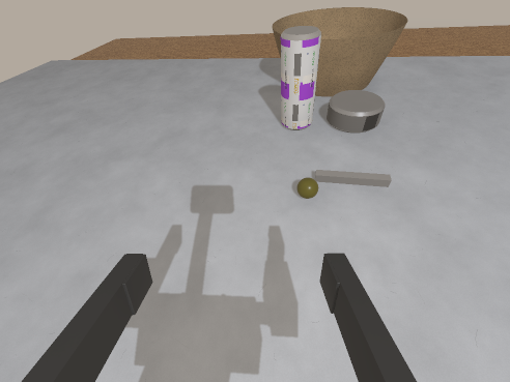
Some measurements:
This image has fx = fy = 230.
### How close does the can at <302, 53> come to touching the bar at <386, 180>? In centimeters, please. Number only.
11.0

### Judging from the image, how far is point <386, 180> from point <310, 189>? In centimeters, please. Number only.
9.6

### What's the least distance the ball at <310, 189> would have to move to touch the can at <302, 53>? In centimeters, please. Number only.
13.1

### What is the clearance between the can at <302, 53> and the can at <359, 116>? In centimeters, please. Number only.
2.5

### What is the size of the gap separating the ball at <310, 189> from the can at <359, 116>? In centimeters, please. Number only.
13.9

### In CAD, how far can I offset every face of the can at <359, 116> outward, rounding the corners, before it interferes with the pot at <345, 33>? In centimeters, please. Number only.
3.8

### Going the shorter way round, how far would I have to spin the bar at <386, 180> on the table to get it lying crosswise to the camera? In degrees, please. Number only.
12

